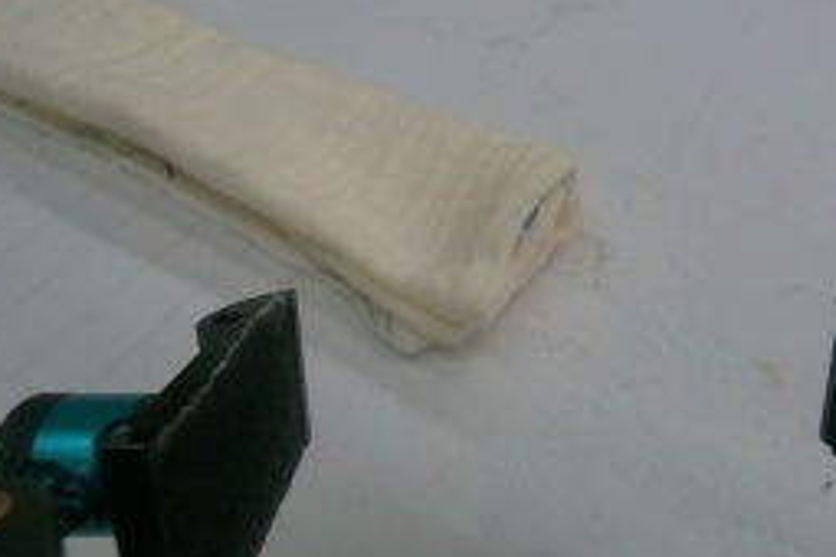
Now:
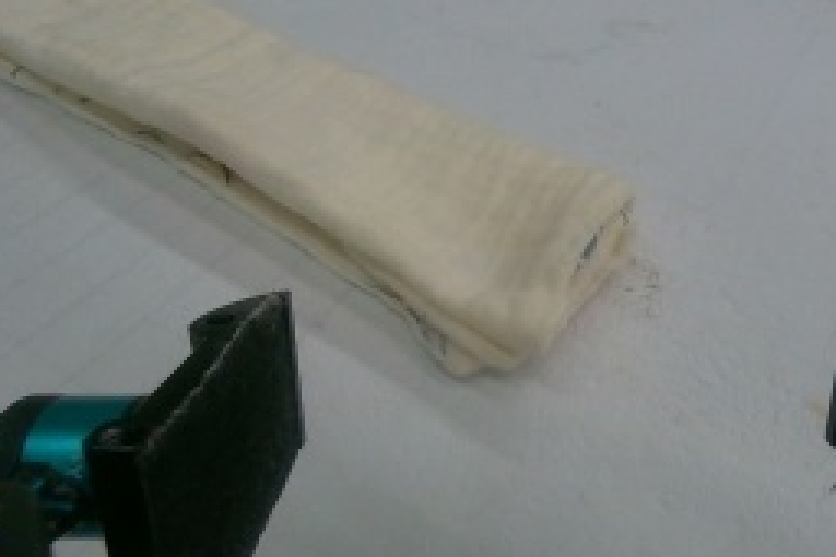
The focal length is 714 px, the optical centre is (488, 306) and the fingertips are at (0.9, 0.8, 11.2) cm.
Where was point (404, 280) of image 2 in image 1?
[347, 261]
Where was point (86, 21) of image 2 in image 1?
[20, 23]
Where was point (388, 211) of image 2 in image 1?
[330, 195]
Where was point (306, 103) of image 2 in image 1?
[246, 93]
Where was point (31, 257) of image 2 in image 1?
out of view
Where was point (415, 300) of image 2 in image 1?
[359, 281]
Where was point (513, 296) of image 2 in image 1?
[455, 270]
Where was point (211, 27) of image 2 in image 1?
[149, 25]
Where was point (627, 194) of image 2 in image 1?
[568, 166]
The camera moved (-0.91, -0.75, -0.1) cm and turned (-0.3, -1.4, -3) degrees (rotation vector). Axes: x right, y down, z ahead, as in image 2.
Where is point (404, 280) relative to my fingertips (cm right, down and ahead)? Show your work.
Match in image 1: (347, 261)
Lens distortion: small
With the camera's turn undone = (347, 261) rotated by (0.3, 1.4, 3) degrees = (368, 251)
Disparity in x = 368 - 404 = -36 px
Pixels from centre = 368 - 488 = -120 px
Depth = (focal length * move right - pixels from centre * move ahead) / disparity = (714 * (-0.91) - (-120) * (-0.1)) / (-36) = (-649.74 - 12) / (-36) = -661.74 / (-36) = 18.4 cm
Right of the camera = (x - centre x) * depth / focal length = (404 - 488) * 18.4 / 714 = -2.2 cm
Down from the camera = (y - centre y) * depth / focal length = (280 - 306) * 18.4 / 714 = -0.7 cm
From the fingertips = (right, down, depth) - fingertips = (-2.2, -0.7, 18.4) - (0.9, 0.8, 11.2) = (-3.1, -1.5, 7.2) cm
Would closing now pinch that exact spot? no
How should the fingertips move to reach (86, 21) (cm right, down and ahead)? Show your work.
Match in image 1: (20, 23)
Lens distortion: small
With the camera's turn undone = (20, 23) rotated by (0.3, 1.4, 3) degrees = (59, 0)
Disparity in x = 59 - 86 = -27 px
Pixels from centre = 59 - 488 = -429 px
Depth = (focal length * move right - pixels from centre * move ahead) / disparity = (714 * (-0.91) - (-429) * (-0.1)) / (-27) = (-649.74 - 42.9) / (-27) = -692.64 / (-27) = 25.7 cm
Right of the camera ~ -14.6 cm
Down from the camera ~ -10.4 cm
From the fingertips = (right, down, depth) - fingertips = (-14.6, -10.4, 25.7) - (0.9, 0.8, 11.2) = (-15.5, -11.2, 14.5) cm
Would closing now pinch that exact spot? no
